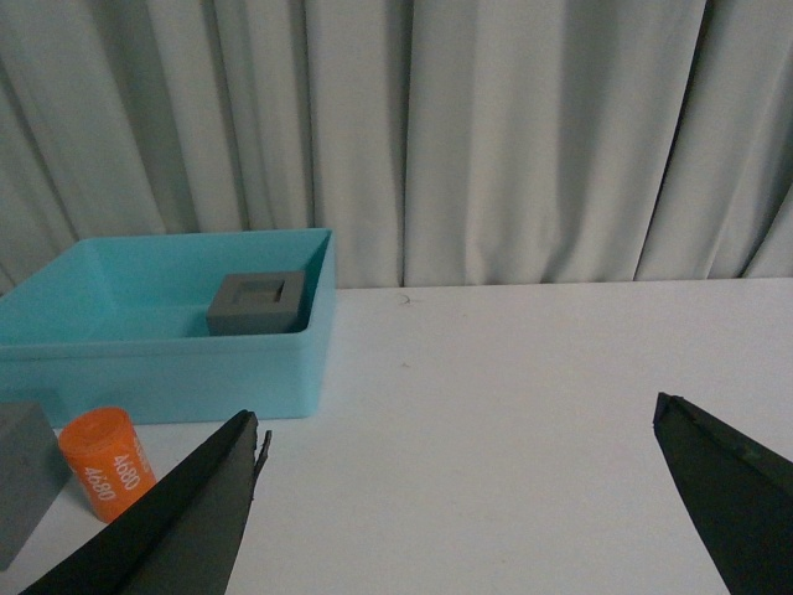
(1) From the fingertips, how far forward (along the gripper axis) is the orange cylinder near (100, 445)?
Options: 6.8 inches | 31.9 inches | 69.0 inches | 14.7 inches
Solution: 6.8 inches
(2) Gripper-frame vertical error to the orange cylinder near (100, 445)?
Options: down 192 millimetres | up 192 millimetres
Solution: down 192 millimetres
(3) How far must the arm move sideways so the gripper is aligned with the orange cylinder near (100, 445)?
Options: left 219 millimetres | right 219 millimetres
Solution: left 219 millimetres
